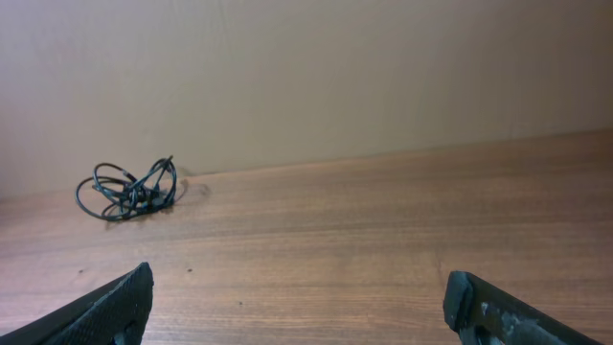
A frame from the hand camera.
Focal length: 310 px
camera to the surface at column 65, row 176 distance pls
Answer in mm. I'd estimate 755 millimeters.
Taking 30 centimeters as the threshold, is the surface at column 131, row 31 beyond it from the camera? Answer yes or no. yes
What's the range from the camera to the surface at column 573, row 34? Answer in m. 0.488 meters from the camera.
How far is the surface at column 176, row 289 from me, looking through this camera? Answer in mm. Around 374 millimeters.
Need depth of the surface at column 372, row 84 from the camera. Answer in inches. Looks like 22.2 inches.
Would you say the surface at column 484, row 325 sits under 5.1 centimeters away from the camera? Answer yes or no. no
